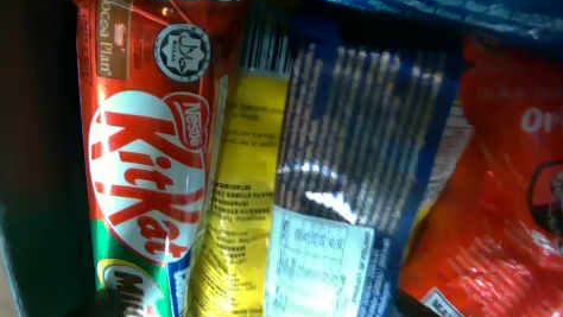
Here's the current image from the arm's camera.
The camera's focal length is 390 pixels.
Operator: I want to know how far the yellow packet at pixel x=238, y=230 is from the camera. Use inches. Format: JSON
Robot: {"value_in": 3.7}
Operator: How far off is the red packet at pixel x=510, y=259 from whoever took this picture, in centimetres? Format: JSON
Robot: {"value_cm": 10.0}
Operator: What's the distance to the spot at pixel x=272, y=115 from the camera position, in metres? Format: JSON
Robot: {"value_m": 0.086}
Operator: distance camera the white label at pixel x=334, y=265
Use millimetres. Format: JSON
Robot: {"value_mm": 82}
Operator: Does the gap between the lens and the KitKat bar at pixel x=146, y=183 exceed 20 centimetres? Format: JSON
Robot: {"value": false}
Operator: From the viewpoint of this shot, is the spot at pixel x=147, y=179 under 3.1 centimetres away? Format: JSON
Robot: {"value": false}
